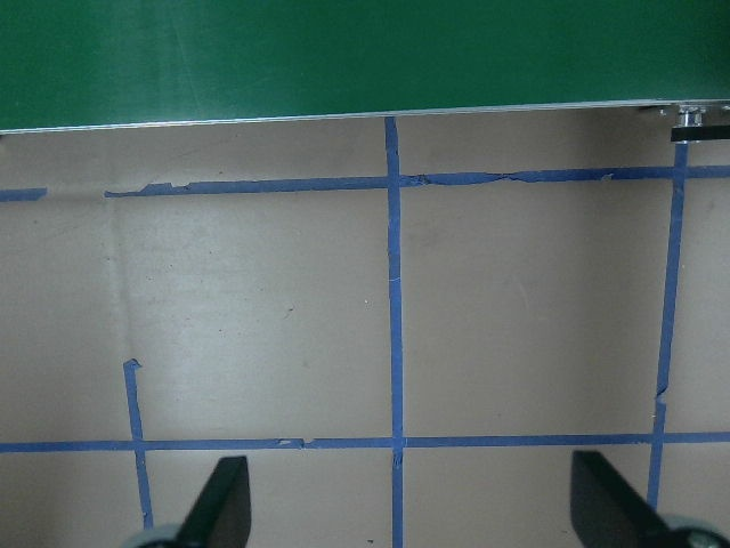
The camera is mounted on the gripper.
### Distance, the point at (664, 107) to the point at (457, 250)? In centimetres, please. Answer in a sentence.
From the point at (664, 107) to the point at (457, 250) it is 19.8 cm.

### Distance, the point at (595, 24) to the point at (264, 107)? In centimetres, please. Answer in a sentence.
From the point at (595, 24) to the point at (264, 107) it is 23.4 cm.

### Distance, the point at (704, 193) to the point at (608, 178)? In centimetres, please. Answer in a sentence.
From the point at (704, 193) to the point at (608, 178) it is 8.2 cm.

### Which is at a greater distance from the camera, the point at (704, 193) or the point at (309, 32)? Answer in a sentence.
From the camera's viewpoint, the farther of the point at (704, 193) and the point at (309, 32) is the point at (704, 193).

